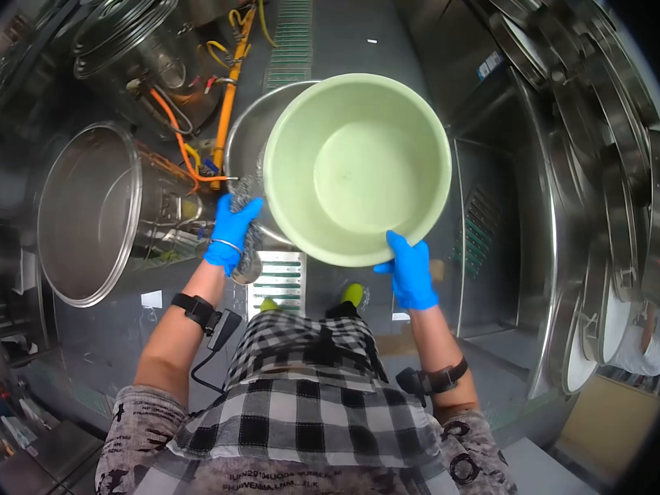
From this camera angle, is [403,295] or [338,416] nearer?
[338,416]

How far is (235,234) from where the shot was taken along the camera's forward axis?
1.274 ft

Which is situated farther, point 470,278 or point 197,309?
point 470,278

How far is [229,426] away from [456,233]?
4.777 feet

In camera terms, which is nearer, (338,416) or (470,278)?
(338,416)

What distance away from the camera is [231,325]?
35.4 centimetres

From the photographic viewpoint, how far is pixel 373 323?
4.108 ft

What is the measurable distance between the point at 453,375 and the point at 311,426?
0.753 ft

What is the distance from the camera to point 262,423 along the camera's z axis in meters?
0.17

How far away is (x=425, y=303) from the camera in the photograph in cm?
32.0

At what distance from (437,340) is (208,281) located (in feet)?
1.11

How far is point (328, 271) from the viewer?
50.81 inches

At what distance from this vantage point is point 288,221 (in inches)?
17.74

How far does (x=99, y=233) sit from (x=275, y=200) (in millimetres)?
880

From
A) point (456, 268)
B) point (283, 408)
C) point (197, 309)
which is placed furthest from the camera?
point (456, 268)

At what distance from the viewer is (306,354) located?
16.10 inches

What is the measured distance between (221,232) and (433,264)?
47.38 inches

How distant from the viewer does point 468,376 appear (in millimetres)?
304

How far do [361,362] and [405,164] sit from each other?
1.267 feet

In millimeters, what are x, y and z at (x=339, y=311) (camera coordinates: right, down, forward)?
(44, 290, 1127)

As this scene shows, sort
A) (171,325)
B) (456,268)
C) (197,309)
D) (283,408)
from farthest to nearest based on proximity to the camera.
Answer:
(456,268), (197,309), (171,325), (283,408)

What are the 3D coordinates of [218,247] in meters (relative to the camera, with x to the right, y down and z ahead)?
(-0.169, 0.000, 0.359)

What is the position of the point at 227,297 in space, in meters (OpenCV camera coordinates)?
(-0.512, 0.255, 1.187)
